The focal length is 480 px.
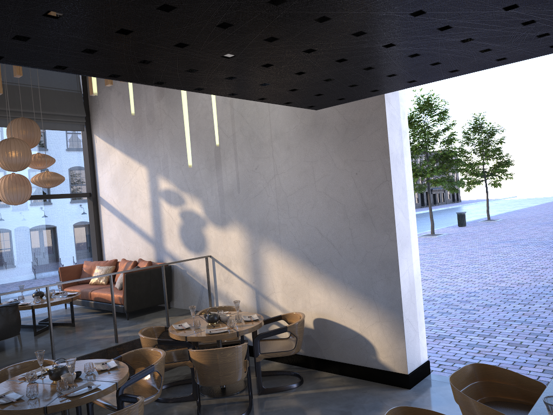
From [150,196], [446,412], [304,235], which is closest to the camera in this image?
[446,412]

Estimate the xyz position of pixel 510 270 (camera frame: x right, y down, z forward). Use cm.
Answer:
(568, 154, 1162)

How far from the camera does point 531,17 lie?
2.20ft

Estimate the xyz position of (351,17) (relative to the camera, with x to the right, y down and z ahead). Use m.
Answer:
(0.10, -0.24, 0.61)

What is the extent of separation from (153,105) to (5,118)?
2548mm

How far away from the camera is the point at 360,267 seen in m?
5.37

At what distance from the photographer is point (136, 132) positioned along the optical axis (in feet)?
26.6

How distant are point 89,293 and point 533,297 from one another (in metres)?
7.81

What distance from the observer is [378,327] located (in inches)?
207

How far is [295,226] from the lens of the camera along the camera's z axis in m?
5.95

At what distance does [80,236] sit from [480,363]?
26.0 feet

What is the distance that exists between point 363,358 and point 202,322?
191cm

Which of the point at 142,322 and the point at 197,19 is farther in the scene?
the point at 142,322

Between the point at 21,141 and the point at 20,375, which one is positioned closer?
the point at 20,375

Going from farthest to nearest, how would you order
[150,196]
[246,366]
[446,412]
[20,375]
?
1. [150,196]
2. [246,366]
3. [446,412]
4. [20,375]

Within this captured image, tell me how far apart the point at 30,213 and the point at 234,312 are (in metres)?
4.60

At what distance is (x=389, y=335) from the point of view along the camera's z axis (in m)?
5.18

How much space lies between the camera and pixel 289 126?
19.4 ft

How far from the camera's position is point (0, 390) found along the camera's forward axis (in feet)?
12.8

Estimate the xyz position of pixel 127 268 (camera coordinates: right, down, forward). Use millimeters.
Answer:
(-2428, 997, 7789)

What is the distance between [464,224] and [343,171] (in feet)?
73.5

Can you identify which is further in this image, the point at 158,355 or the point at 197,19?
the point at 158,355

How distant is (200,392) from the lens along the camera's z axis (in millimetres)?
5424
